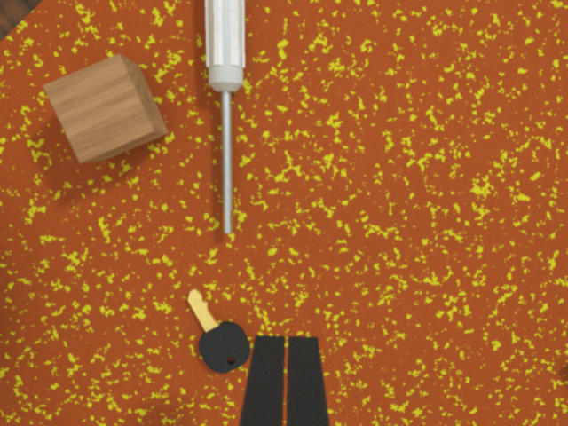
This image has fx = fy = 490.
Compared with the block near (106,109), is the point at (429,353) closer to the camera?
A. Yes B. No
B
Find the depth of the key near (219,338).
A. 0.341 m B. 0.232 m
B
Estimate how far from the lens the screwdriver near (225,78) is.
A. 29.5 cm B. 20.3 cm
B
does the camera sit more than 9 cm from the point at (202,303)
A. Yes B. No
A
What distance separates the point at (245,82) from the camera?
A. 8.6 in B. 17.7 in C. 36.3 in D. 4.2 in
A
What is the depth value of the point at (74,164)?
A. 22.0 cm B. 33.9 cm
A
